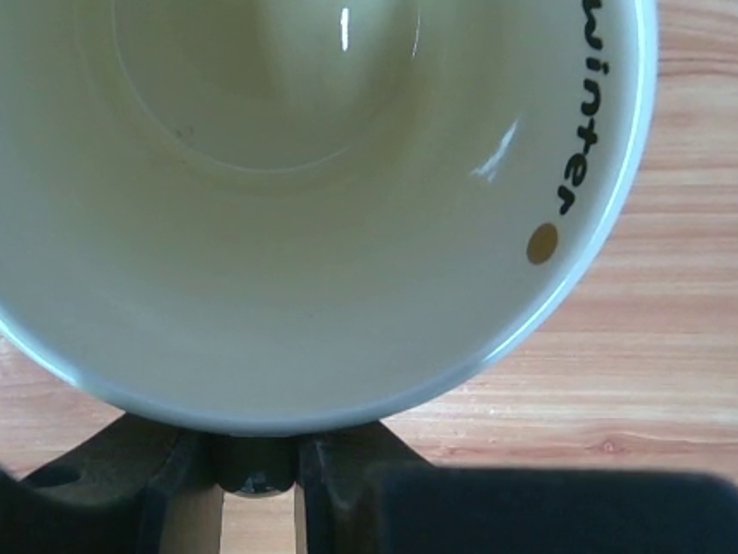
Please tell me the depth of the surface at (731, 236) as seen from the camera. ~21.2cm
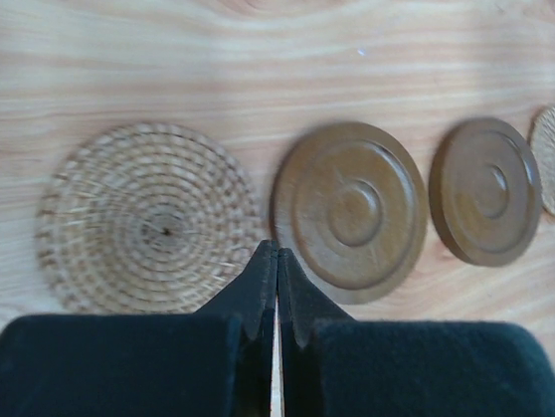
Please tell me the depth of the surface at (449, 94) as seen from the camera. ~28.1cm
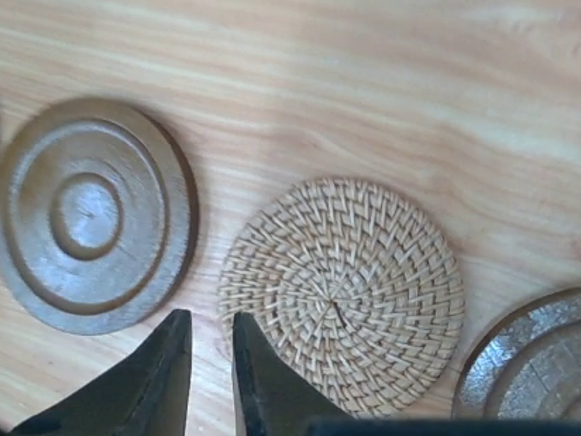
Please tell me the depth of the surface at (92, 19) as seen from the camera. ~25.6cm
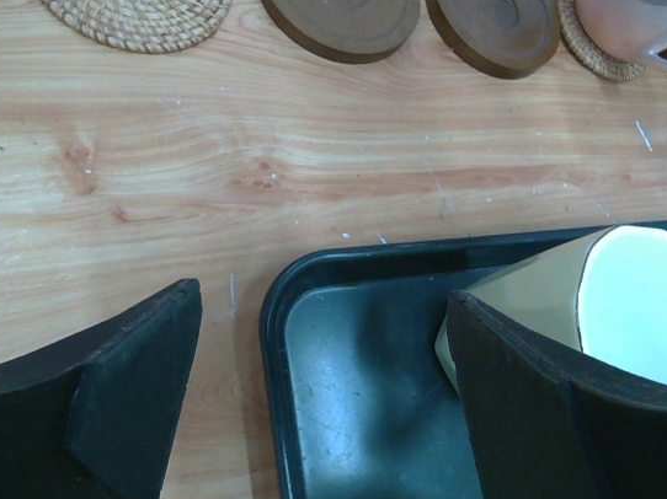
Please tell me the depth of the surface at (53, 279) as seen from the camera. ~21.1cm
